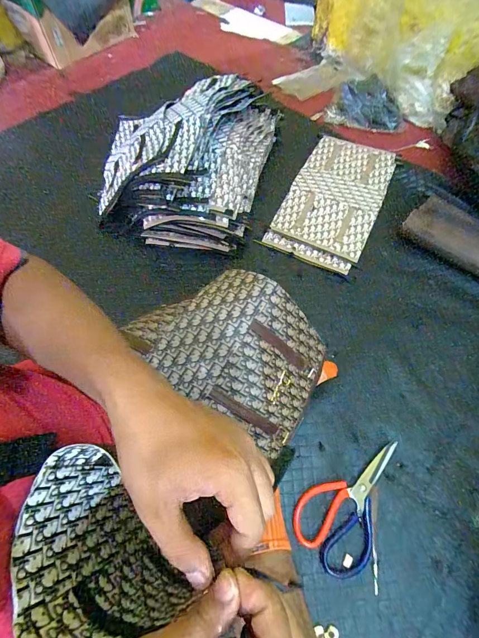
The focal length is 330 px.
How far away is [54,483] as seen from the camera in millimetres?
268

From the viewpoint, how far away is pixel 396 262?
2.513ft

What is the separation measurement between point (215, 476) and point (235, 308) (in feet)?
0.874

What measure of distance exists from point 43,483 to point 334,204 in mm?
855

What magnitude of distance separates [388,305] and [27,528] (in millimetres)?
701

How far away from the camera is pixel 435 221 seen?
0.790 metres

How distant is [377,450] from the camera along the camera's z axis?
57.2 cm

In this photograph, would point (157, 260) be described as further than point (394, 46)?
No

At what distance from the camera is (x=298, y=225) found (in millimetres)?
825

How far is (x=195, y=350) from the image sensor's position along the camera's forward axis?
434 millimetres

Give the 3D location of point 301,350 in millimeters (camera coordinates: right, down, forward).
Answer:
(93, 47, 494)

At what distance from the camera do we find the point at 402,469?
55.9cm

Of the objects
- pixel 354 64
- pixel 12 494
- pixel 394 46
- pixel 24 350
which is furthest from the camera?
pixel 354 64

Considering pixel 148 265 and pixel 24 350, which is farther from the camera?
pixel 148 265

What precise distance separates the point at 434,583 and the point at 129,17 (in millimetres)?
1842

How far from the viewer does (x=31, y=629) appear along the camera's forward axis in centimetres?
22.6

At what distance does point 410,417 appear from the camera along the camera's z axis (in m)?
0.609

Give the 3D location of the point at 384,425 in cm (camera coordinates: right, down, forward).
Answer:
(26.1, 19.2, 59.5)

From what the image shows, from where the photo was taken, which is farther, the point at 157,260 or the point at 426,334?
the point at 157,260

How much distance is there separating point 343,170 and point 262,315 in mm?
717

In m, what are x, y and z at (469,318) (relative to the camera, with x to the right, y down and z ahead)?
(0.502, -0.001, 0.720)

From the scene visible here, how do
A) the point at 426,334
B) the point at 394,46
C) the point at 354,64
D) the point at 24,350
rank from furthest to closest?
the point at 354,64
the point at 394,46
the point at 426,334
the point at 24,350

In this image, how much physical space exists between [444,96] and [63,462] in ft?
4.576
